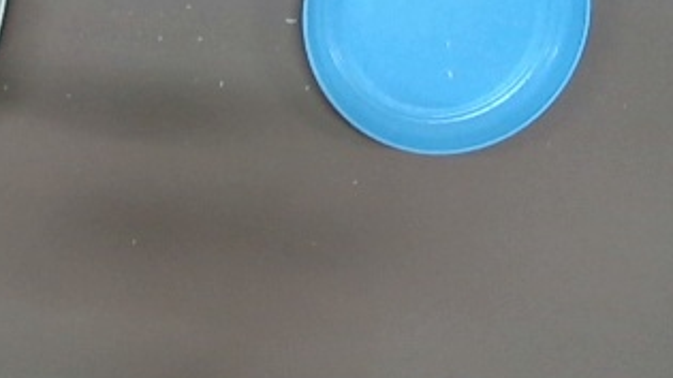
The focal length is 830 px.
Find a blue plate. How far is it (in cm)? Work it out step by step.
Location: (447, 13)
Edge pixels: (304, 10), (588, 10)
Size in the image = 588 − 304 = 284 px
True size ≈ 19.7 cm
Depth = focal length × true size / size in the image = 830 × 19.7 / 284 = 57.6 cm
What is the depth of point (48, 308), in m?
0.650
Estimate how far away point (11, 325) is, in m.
0.654
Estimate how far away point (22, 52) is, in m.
0.602
